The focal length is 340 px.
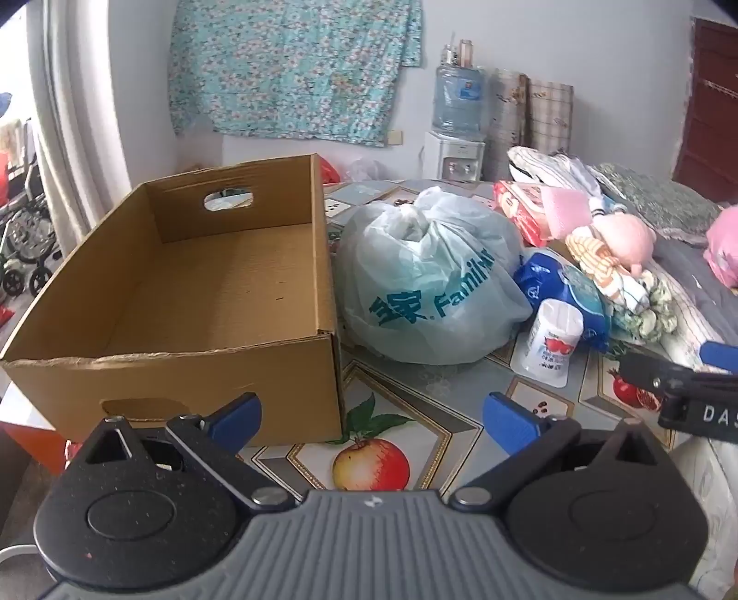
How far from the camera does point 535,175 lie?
2.031 feet

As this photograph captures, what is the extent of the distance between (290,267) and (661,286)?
504mm

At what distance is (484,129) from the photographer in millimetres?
1601

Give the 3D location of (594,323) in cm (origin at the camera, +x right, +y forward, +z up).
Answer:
(25.5, 34.5, -0.9)

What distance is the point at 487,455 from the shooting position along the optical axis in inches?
10.93

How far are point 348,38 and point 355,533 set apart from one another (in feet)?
6.383

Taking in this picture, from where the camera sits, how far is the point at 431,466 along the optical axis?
0.271 m

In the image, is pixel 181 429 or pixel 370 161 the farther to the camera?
pixel 370 161

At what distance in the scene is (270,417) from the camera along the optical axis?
0.251 metres

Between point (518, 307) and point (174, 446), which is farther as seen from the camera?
point (518, 307)

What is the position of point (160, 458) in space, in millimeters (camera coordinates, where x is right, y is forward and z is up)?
(-64, 81, -42)

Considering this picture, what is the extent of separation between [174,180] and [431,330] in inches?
17.39

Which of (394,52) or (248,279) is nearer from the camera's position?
(248,279)

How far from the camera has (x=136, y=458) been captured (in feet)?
0.215

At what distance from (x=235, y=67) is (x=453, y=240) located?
5.894 ft

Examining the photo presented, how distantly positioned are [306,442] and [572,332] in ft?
0.920

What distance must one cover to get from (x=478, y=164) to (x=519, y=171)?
1064 millimetres

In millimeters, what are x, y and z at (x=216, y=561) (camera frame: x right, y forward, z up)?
(-26, 40, -39)

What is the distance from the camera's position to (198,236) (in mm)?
509

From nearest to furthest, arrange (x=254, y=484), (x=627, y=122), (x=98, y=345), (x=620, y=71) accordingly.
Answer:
(x=254, y=484) < (x=98, y=345) < (x=620, y=71) < (x=627, y=122)

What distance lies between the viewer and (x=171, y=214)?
0.472m

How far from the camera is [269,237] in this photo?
0.504 meters

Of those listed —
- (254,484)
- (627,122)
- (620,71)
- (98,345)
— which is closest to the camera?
(254,484)
